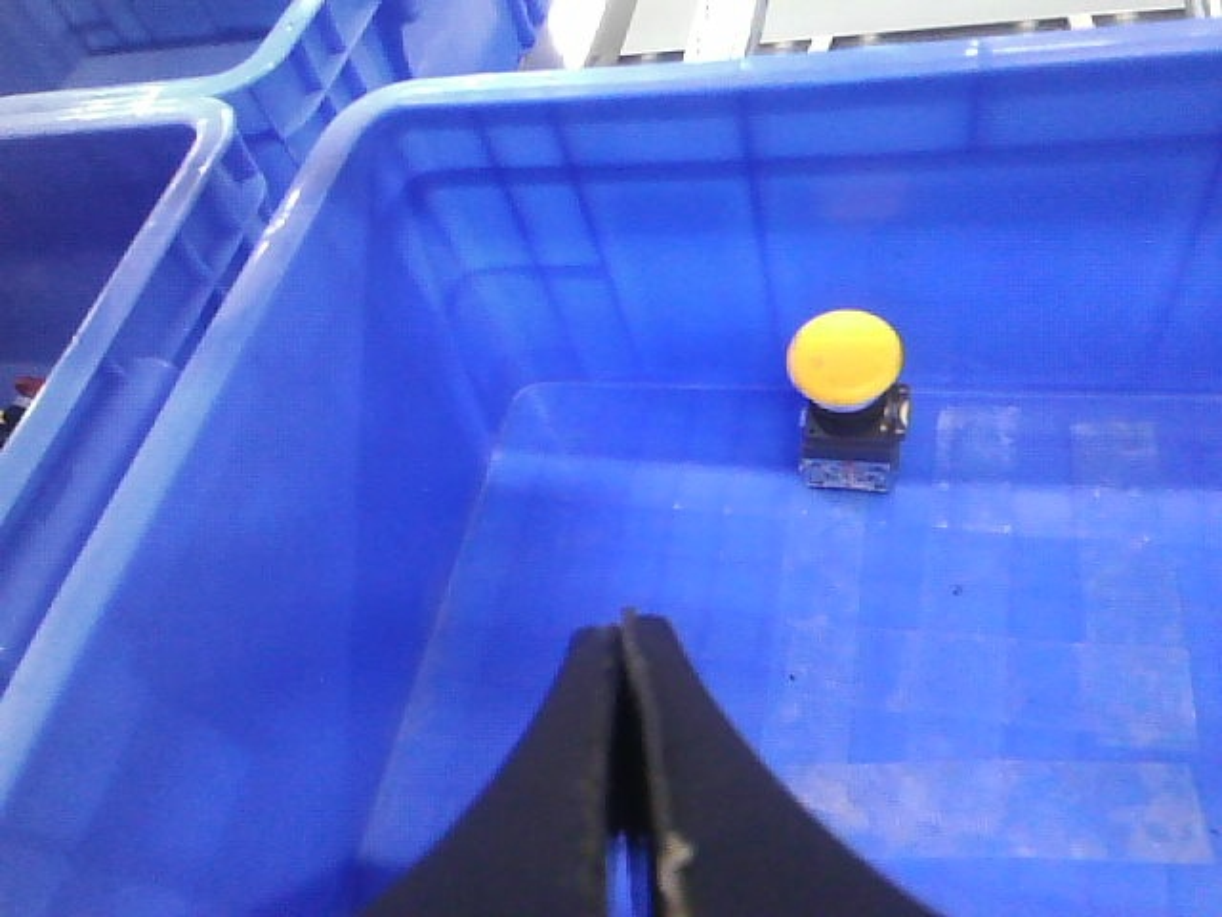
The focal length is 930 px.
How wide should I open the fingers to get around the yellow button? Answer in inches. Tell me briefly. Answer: Close to 1.4 in.
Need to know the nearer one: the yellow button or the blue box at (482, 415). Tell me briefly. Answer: I'd say the yellow button.
